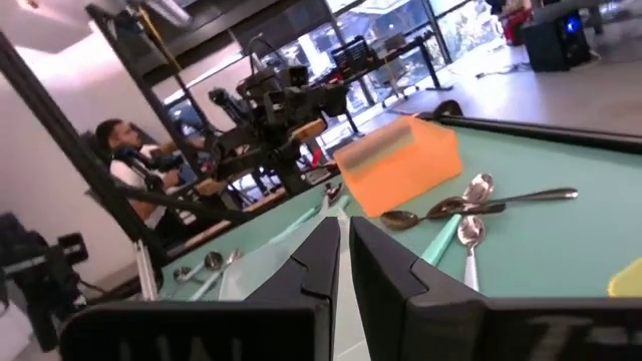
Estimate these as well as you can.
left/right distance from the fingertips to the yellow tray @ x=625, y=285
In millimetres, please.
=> right 169 mm
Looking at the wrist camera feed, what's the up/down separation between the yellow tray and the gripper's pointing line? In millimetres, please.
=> down 68 mm
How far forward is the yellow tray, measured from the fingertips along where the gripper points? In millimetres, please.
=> roughly 61 mm
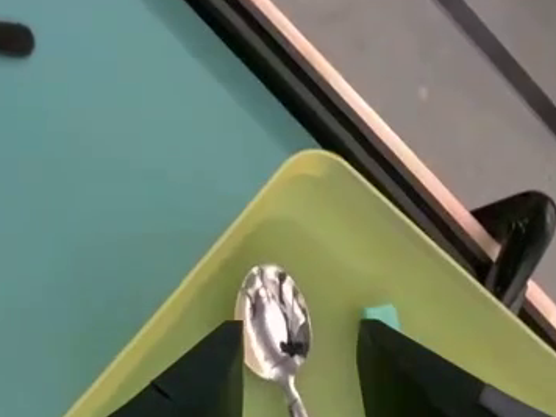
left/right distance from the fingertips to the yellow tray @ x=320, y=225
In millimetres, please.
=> right 18 mm
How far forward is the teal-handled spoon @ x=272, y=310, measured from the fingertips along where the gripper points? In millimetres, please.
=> roughly 112 mm
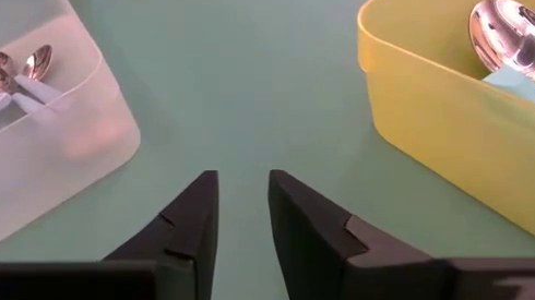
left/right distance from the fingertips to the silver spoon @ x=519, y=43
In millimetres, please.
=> right 131 mm
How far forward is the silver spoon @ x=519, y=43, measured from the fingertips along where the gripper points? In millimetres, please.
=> roughly 74 mm
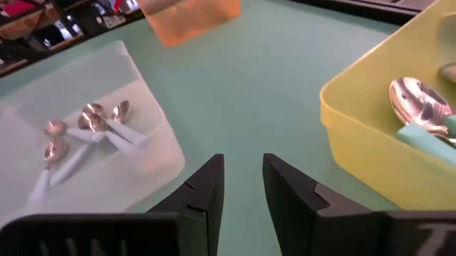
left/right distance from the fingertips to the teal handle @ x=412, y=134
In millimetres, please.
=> right 114 mm
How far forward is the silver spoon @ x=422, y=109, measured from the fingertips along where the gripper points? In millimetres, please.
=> roughly 74 mm
